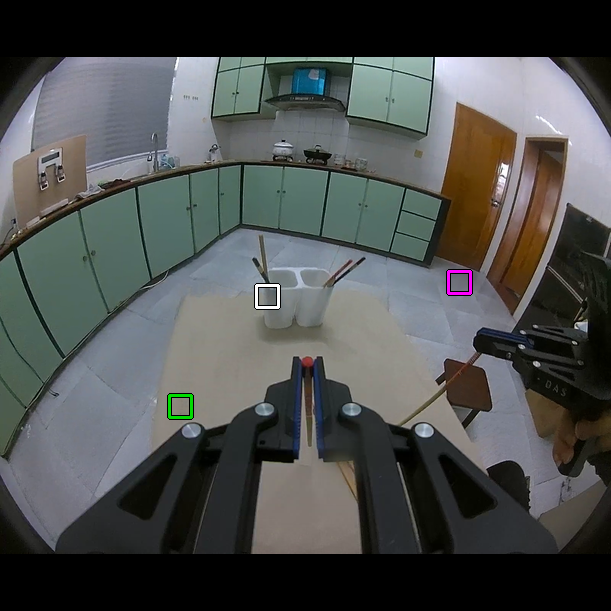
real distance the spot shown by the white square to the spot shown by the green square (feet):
0.9
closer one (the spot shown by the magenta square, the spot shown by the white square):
spot shown by the white square
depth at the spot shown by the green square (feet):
1.1
